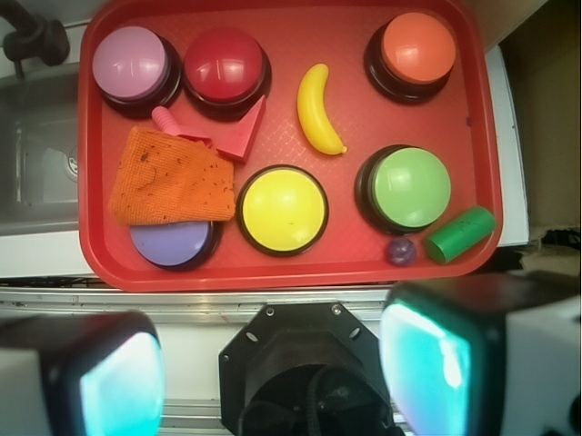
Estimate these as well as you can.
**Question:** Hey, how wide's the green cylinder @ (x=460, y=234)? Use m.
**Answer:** 0.030 m

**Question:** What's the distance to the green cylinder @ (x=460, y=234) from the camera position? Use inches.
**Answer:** 10.7 in

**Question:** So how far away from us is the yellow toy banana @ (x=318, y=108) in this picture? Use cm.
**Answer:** 27.4 cm

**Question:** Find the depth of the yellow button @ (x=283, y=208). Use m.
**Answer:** 0.261 m

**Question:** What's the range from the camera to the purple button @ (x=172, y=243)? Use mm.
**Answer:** 259 mm

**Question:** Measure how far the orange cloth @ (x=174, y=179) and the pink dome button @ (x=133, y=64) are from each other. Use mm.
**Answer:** 128 mm

